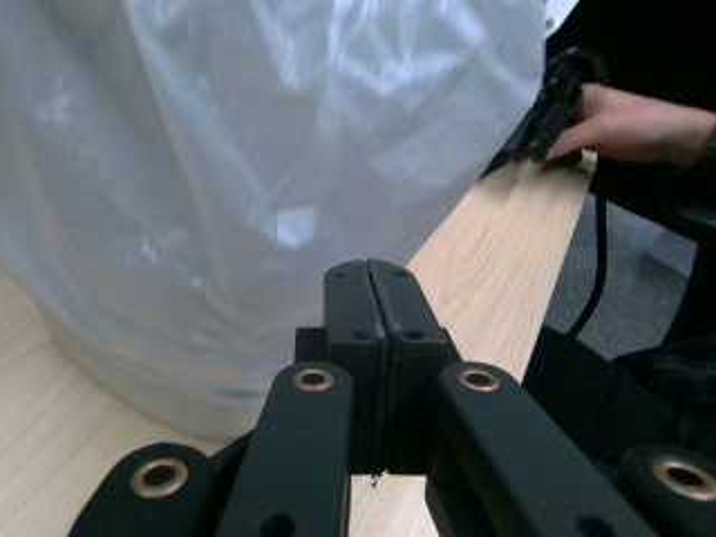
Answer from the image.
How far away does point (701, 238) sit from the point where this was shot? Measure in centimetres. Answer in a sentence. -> The distance between the camera and point (701, 238) comes out to 47.2 cm.
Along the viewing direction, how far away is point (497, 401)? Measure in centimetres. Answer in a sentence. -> The scene depth at point (497, 401) is 6.9 cm.
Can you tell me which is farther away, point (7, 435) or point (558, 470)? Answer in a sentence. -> Of point (7, 435) and point (558, 470), the camera is farther from point (7, 435).
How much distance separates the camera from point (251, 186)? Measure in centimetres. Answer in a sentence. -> The estimated depth of point (251, 186) from the camera is 12.4 cm.
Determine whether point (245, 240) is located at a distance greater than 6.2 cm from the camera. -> Yes
